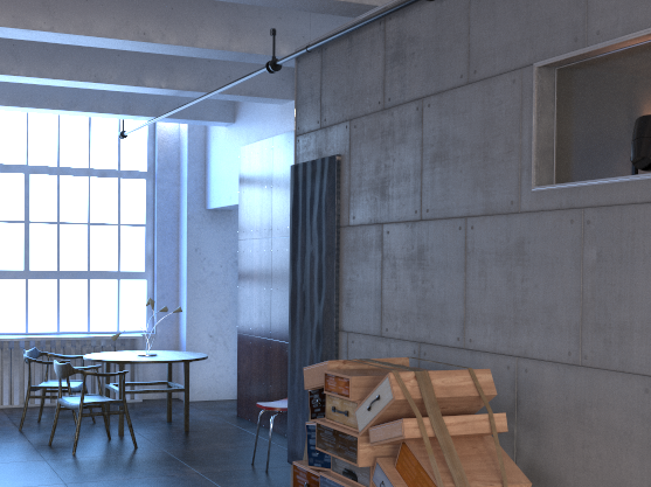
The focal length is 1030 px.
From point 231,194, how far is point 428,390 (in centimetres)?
832

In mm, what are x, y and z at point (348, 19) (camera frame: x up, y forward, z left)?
(1869, 8754, -198)

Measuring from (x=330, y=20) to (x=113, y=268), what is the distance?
6.07 m

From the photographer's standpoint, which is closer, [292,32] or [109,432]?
[292,32]

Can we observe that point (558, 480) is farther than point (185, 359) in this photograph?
No

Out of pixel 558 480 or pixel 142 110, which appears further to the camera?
pixel 142 110

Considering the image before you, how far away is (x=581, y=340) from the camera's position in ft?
14.7

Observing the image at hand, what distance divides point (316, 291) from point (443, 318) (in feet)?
5.70

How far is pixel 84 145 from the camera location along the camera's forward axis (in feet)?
44.3

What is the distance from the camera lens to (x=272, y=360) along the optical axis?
11.1 m

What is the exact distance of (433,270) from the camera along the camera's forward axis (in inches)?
226

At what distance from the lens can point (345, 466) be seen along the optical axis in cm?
509

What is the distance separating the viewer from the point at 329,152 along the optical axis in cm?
714

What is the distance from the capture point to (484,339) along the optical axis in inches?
206

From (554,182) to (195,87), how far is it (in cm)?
602

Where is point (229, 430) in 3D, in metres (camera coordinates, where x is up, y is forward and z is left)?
(-2.01, 11.06, 1.02)

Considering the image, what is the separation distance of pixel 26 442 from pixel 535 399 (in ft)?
22.5

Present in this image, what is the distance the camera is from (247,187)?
1193cm

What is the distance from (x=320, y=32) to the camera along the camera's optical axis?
341 inches

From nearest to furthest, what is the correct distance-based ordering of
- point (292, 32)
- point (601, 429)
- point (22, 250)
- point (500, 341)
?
point (601, 429)
point (500, 341)
point (292, 32)
point (22, 250)

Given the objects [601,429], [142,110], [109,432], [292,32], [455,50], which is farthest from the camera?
[142,110]

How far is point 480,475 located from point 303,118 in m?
3.82

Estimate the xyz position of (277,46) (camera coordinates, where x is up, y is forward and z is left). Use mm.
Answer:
(1593, 8499, 385)
